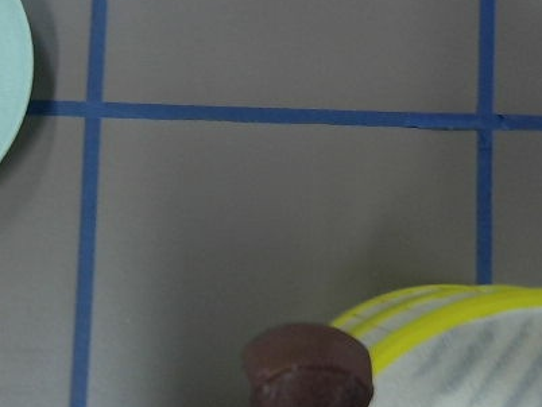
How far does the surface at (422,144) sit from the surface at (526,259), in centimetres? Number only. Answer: 9.5
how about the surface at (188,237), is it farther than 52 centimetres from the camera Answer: no
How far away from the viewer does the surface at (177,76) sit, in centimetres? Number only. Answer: 38.4
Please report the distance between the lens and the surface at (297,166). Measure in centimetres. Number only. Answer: 38.4
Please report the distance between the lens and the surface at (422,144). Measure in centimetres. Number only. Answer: 39.0
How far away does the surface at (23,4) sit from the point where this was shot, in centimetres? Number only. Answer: 38.2
